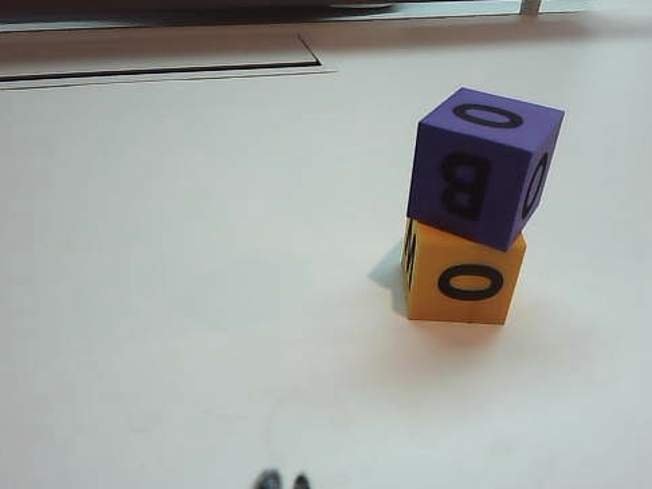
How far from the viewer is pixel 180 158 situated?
439 mm

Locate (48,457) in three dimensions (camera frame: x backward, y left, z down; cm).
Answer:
(-23.9, 10.7, 8.3)

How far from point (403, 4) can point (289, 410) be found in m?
0.67

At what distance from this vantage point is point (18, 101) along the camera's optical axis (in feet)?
1.66

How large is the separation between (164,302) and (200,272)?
0.094ft

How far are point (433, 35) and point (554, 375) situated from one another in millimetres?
512

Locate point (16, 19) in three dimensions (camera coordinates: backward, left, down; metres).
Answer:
(-0.657, 0.324, -0.237)

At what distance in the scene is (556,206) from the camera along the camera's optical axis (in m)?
0.40

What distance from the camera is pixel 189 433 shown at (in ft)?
0.82

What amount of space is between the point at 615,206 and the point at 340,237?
0.19 m

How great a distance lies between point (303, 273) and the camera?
13.25 inches

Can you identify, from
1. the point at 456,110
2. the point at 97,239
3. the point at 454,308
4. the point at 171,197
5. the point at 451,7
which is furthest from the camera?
the point at 451,7

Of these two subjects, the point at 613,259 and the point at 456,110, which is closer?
the point at 456,110

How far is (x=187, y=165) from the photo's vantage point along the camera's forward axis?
17.01 inches

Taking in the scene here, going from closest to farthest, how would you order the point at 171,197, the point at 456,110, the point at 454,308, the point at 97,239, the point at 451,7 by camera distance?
the point at 456,110, the point at 454,308, the point at 97,239, the point at 171,197, the point at 451,7

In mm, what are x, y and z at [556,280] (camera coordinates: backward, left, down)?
(-339, -129, 20)

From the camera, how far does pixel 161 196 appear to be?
397 mm

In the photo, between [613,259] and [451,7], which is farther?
[451,7]

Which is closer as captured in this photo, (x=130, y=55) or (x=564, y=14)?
(x=130, y=55)

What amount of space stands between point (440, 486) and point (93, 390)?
0.15 metres

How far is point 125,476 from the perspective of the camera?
0.23m

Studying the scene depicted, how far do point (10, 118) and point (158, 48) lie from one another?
189 mm

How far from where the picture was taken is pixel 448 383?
0.28 metres
